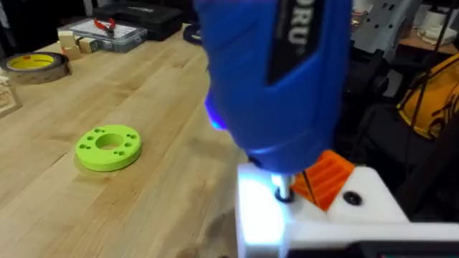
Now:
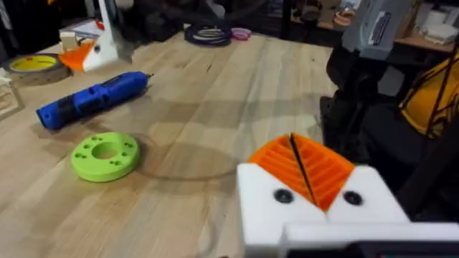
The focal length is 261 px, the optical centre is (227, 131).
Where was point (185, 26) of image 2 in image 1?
[184, 25]
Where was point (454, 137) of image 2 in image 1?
[452, 138]
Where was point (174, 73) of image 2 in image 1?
[173, 72]
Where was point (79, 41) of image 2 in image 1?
[77, 40]
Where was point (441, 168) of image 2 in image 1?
[439, 168]
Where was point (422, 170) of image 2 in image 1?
[421, 170]
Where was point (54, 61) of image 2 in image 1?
[52, 60]
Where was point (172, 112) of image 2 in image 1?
[171, 112]
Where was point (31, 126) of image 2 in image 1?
[28, 125]
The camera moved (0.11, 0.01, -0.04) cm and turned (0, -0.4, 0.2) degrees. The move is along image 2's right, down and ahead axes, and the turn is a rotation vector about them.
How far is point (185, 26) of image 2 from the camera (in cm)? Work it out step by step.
Match in image 1: (184, 25)
Lens distortion: small
Corrected for the turn = (184, 25) rotated by (0, 0.4, -0.2) degrees = (186, 25)
Parallax in x = 186 - 185 = 1 px, too small to triangulate
Depth ≈ 92.6 cm
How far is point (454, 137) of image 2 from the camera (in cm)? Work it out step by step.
Match in image 1: (452, 138)
Lens distortion: small
Corrected for the turn = (452, 138) rotated by (0, 0.4, -0.2) degrees = (455, 137)
Parallax in x = 455 - 454 = 1 px, too small to triangulate
Depth ≈ 20.8 cm
